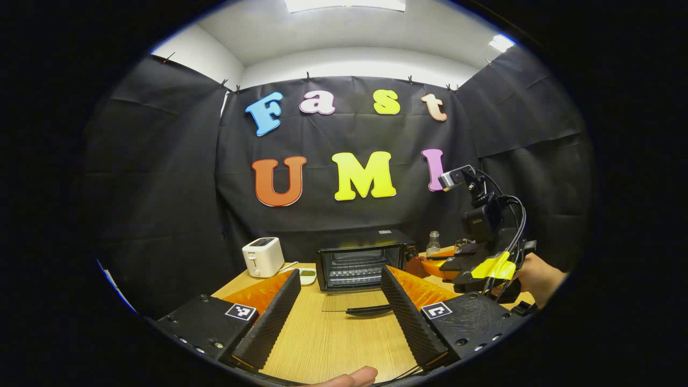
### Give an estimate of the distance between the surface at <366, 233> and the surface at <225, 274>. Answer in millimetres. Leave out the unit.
817

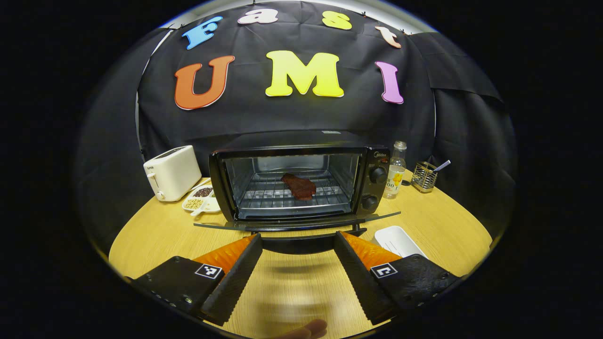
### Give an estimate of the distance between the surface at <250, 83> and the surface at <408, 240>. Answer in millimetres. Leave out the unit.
724

